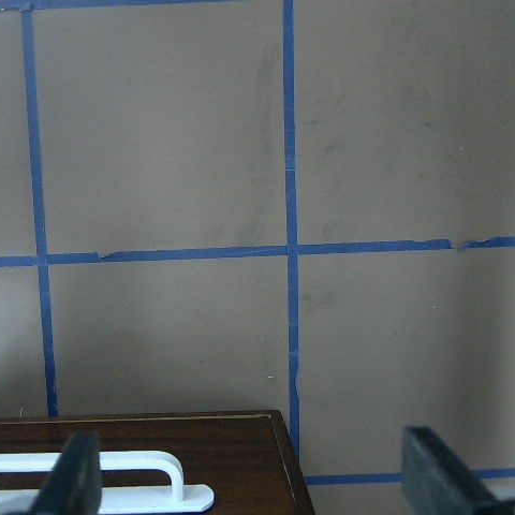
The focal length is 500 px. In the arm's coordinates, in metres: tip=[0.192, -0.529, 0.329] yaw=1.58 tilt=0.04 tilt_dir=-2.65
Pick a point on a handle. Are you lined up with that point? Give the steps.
Handle: pixel (118, 460)
Going straight down, the gripper lands at: (229, 296)
Error right in the picture ≈ -0.078 m
Error up in the picture ≈ -0.087 m
Picture right, in the arm's axes = (cos(yaw), sin(yaw)) = (cos(1.58), sin(1.58)) = (-0.009, 1.000)
Picture up, in the arm's axes = (-sin(yaw), cos(yaw)) = (-1.000, -0.009)
Move = error right × picture right + error up × picture up = -0.078 × (-0.009, 1.000) + (-0.087) × (-1.000, -0.009) = (0.088, -0.077) m
Target = tip + move = (0.192, -0.529) + (0.088, -0.077) = (0.280, -0.606) m
Distance to move = √(0.088² + (-0.077)²) = 0.117 m
Lined up (within 0.02 m)? 0.117 ≥ 0.02, so no
